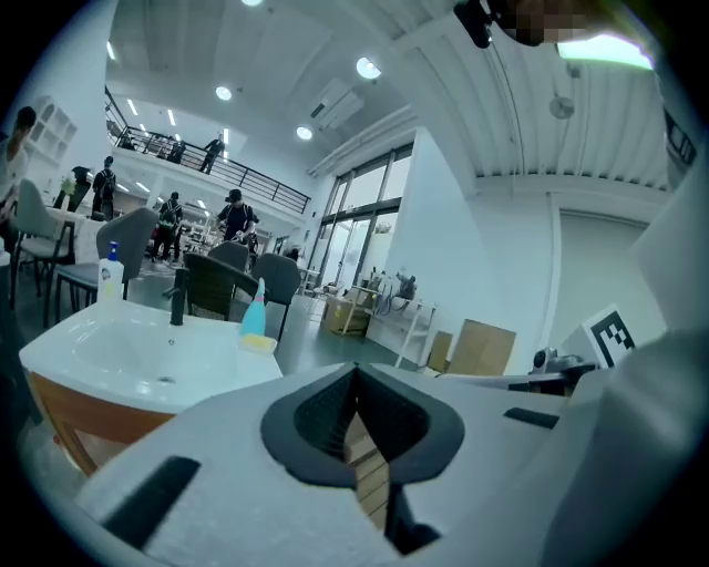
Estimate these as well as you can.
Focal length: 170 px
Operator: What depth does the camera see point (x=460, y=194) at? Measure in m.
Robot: 2.036 m
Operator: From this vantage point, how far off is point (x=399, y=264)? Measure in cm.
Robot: 260.9 cm
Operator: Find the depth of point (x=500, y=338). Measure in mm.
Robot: 1381 mm
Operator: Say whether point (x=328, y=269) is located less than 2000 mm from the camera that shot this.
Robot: No
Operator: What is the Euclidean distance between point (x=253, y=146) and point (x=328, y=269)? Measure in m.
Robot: 5.347 m
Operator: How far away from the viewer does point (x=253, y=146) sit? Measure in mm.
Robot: 4518 mm
